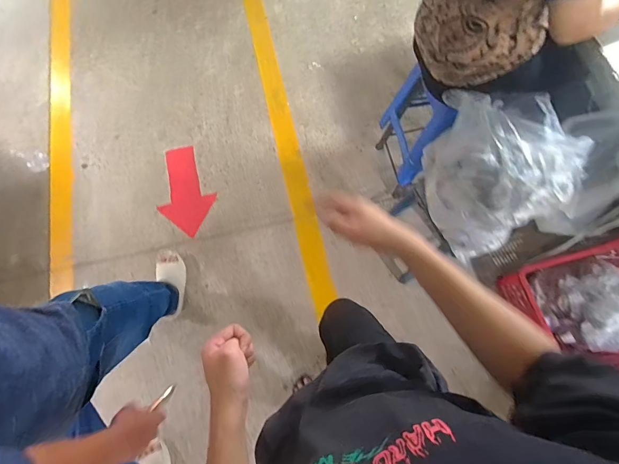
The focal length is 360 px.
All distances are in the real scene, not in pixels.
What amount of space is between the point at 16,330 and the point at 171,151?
4.695 ft

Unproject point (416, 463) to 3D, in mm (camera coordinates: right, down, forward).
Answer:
(80, 177, 275)

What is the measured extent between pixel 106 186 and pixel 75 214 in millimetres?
199

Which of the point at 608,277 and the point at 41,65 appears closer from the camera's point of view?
the point at 608,277

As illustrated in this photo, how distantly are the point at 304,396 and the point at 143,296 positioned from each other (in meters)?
0.599

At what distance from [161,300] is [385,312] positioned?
911mm

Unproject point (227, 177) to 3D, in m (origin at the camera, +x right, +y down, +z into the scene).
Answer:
(-0.411, -0.266, 1.733)

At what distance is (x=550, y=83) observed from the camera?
97.0 centimetres

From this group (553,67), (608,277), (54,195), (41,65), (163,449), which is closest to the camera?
(553,67)

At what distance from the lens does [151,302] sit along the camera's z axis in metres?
1.059

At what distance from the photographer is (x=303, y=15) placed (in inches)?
85.16

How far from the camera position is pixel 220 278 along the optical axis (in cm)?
156.6

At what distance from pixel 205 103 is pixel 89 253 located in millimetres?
956

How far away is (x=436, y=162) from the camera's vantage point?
1.017 metres

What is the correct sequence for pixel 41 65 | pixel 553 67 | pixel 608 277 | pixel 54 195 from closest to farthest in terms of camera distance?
pixel 553 67
pixel 608 277
pixel 54 195
pixel 41 65

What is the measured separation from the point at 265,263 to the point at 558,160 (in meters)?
1.102

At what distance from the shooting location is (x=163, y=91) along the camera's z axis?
1887 millimetres

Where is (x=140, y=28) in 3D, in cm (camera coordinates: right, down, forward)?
(-99.7, -119.7, 203.8)

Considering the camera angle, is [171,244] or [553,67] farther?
[171,244]

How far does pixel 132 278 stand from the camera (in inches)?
61.27

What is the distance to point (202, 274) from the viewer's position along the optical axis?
1.573 meters

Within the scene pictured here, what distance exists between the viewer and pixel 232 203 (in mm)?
1689

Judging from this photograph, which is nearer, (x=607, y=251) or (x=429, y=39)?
(x=429, y=39)
